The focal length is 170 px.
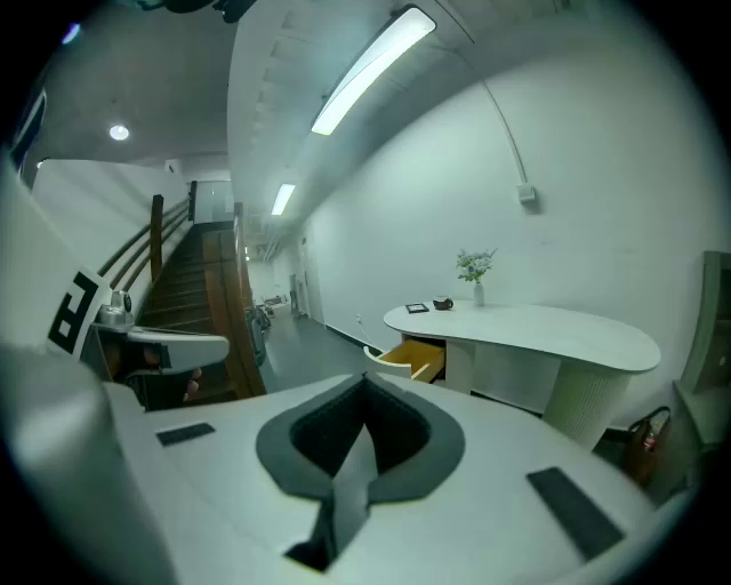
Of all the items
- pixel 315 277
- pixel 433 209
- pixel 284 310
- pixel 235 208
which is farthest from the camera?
pixel 284 310

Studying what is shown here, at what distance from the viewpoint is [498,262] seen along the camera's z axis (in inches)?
32.55

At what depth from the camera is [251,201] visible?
97.89 inches

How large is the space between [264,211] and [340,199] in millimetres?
1879

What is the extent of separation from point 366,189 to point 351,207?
1.037ft

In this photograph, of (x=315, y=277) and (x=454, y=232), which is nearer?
(x=454, y=232)

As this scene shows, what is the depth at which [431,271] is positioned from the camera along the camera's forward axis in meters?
1.206

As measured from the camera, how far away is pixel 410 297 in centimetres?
140.6

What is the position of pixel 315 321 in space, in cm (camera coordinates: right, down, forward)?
(-105.1, 69.2, 358.5)

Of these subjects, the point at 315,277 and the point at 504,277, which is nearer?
the point at 504,277

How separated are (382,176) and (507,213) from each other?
1119mm

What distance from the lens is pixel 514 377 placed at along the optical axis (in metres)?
0.764

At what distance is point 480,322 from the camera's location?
2.068ft

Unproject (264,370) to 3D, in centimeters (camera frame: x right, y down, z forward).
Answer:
(-115.0, 93.4, 170.9)

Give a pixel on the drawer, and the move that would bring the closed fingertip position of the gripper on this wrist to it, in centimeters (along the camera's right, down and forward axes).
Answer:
(414, 358), offset (26.7, 31.2, 75.3)

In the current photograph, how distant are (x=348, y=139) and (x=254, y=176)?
1.390 m

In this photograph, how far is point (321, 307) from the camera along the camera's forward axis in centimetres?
313.1

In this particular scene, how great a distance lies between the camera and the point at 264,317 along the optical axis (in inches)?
135.76
